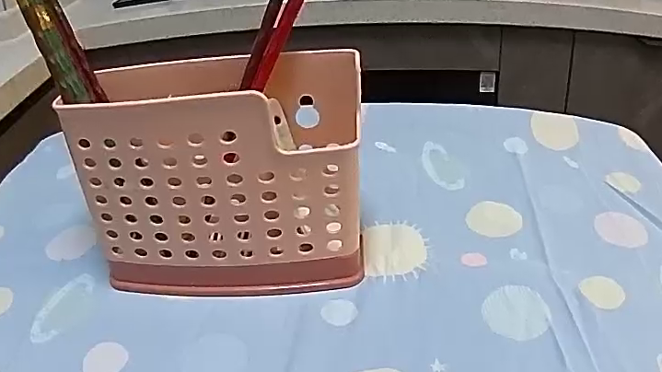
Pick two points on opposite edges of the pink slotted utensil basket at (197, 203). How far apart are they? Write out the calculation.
Physical size ≈ 15.8 cm
Edges: (205, 58), (222, 294)
Size in the image = sqrt((222 - 205)^2 + (294 - 58)^2) = 237 px
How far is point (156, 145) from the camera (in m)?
0.316
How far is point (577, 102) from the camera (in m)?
0.853
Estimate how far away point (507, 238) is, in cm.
41.5
